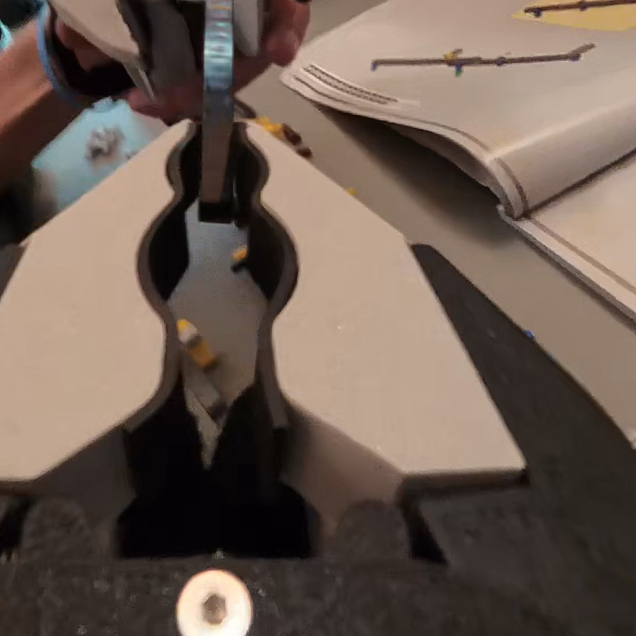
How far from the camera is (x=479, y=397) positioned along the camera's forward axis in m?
0.079

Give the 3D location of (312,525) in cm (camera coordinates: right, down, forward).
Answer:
(-0.5, 6.2, 21.6)

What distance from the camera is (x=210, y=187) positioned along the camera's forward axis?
0.451 ft

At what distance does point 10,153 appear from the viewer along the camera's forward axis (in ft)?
1.133

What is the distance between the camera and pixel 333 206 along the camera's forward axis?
0.104 metres

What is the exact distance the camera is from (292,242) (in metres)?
0.096

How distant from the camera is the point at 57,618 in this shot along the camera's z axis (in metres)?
0.053

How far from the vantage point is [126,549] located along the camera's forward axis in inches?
9.04

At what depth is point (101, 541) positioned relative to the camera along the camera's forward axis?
80 mm

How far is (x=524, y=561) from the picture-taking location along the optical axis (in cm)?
6.6

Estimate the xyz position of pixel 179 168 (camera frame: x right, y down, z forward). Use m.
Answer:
(-0.027, -0.029, 0.110)
